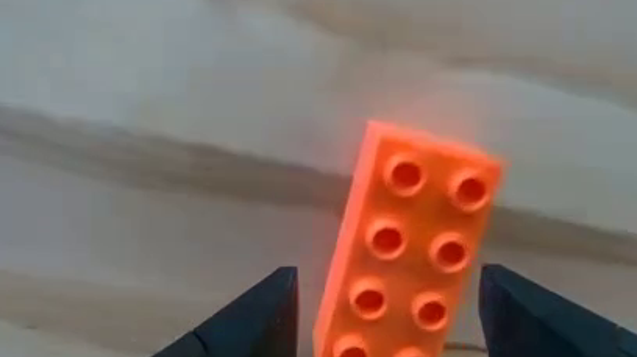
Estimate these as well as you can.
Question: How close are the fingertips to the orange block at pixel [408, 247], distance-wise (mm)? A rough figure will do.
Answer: 18 millimetres

